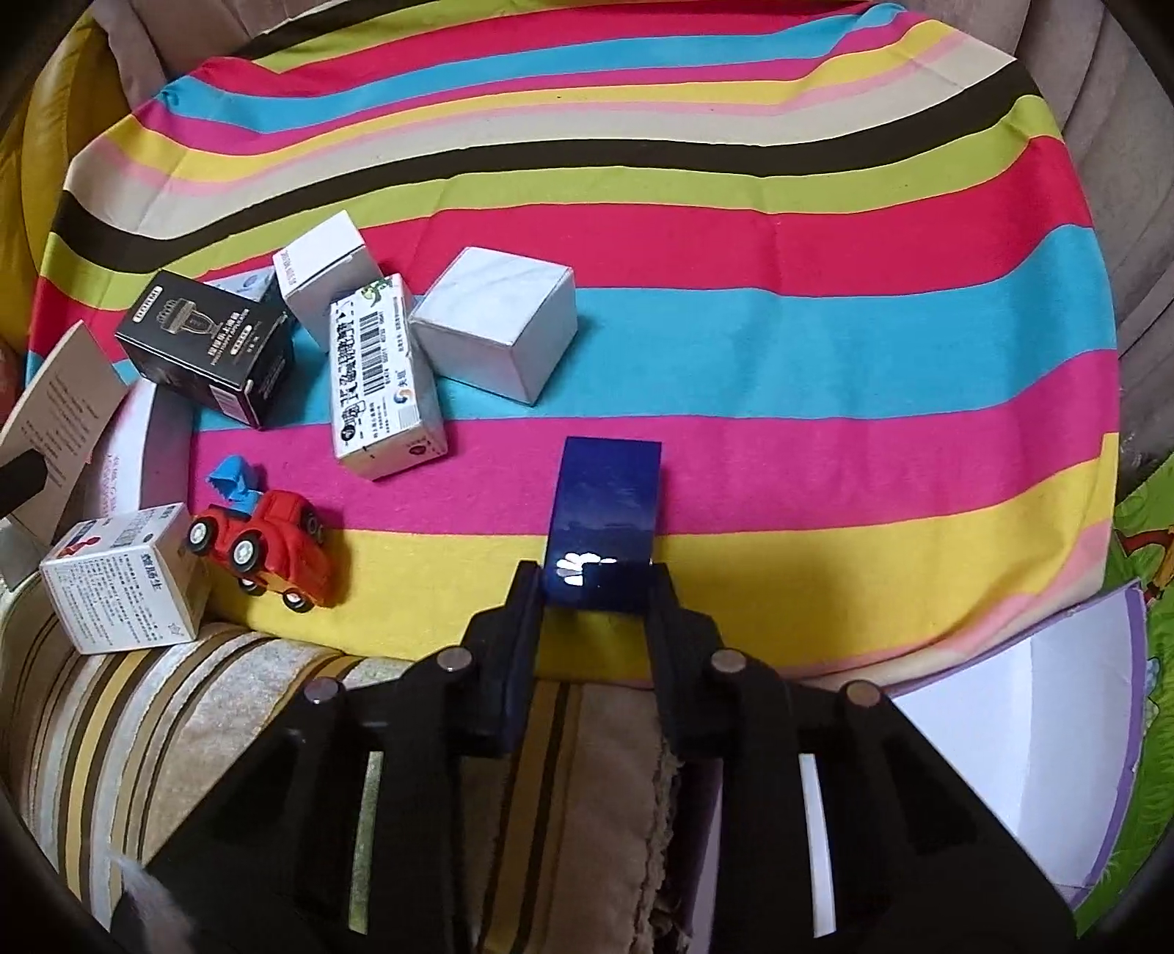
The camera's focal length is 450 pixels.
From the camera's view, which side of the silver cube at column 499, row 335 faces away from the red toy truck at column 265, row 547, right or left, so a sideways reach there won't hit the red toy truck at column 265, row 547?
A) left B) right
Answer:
B)
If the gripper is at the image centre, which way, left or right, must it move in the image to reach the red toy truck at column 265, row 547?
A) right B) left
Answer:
B)
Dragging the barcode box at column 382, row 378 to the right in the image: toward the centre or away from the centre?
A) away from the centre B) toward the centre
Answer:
B)
